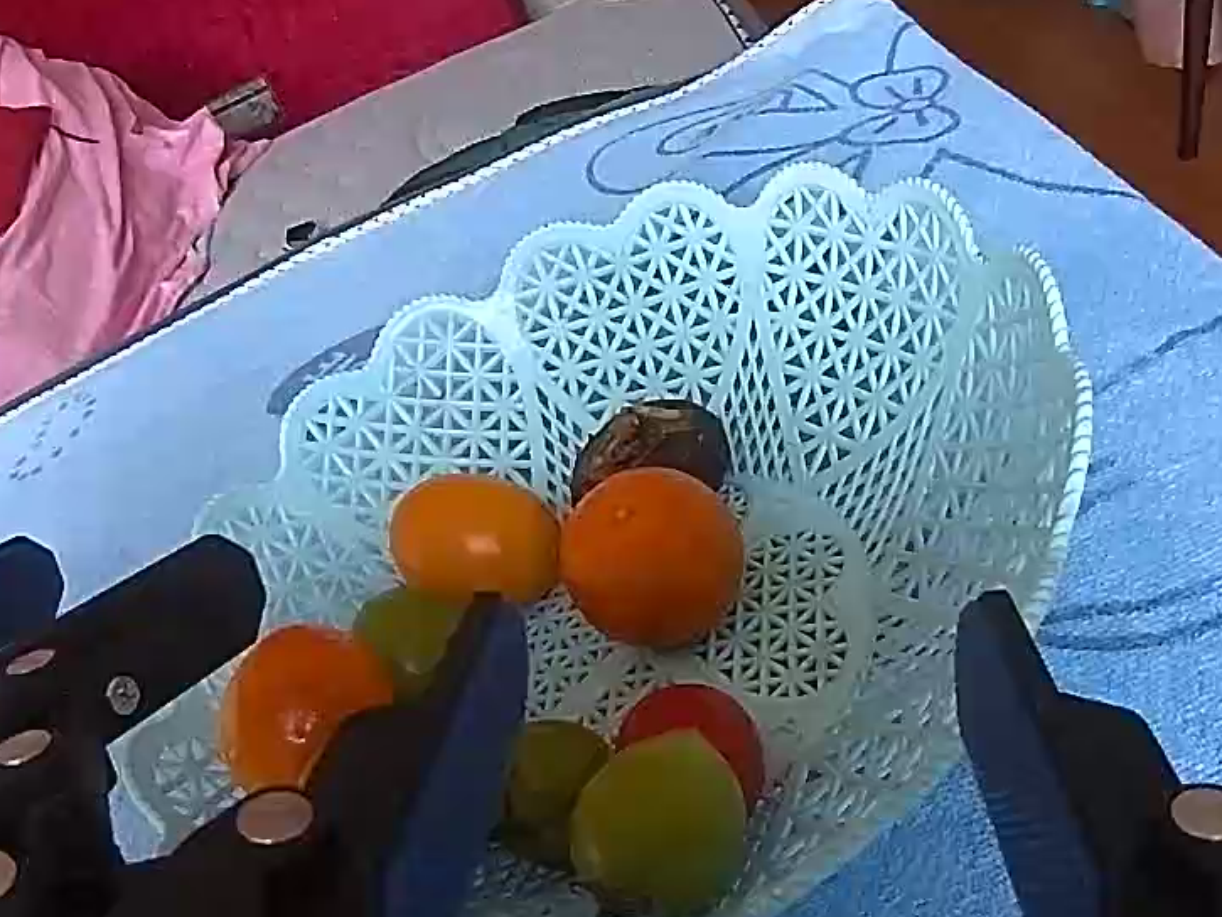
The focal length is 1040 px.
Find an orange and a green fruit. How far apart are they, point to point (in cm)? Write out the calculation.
Orange: pixel (654, 550), depth ≈ 20.8 cm
Green fruit: pixel (663, 809), depth ≈ 14.9 cm
Offset across the image ≈ 3.1 cm
Depth offset = 20.8 − 14.9 = 5.9 cm
Distance = √(offset across the image² + depth offset²) = √(3.1² + 5.9²) = 6.7 cm
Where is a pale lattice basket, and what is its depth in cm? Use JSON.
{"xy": [897, 383], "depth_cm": 23.7}
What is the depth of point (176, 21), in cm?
266.9
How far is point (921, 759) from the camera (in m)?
0.144
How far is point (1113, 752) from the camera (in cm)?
8.4
